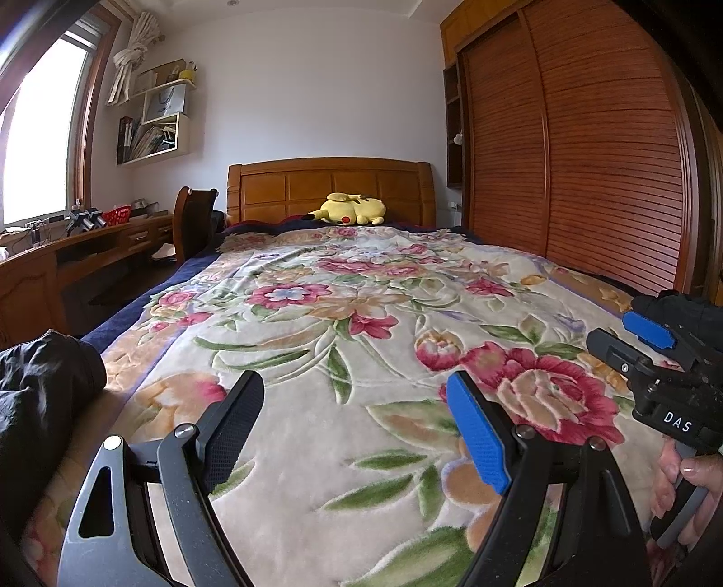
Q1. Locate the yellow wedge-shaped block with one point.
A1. not in frame

Q2. Which is nearer to us in this shot, the spot at pixel 194,157 or the spot at pixel 508,281?
A2. the spot at pixel 508,281

